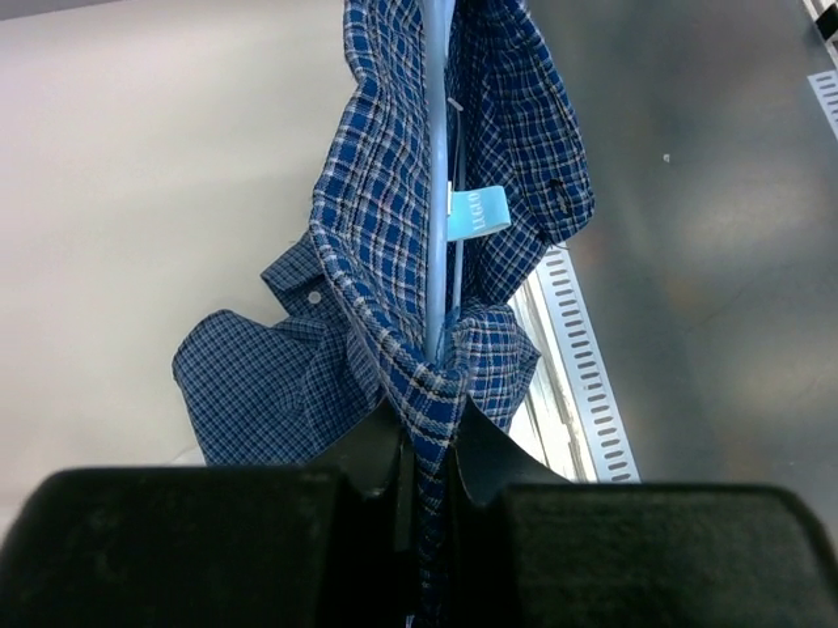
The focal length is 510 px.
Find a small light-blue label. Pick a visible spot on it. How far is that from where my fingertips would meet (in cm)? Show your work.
Where the fingertips would meet: at (428, 380), depth ≈ 14.9 cm
Small light-blue label: at (478, 212), depth ≈ 14.9 cm
Forward = object depth − fingertip depth = 14.9 − 14.9 = 0.0 cm
Right of the fingertips ≈ 1.4 cm
Down from the fingertips ≈ -4.9 cm
Distance = √(forward² + right² + down²) = √(0.0² + 1.4² + (-4.9)²) = 5.1 cm
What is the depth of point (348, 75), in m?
0.594
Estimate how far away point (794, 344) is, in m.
0.516
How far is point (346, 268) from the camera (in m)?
0.101
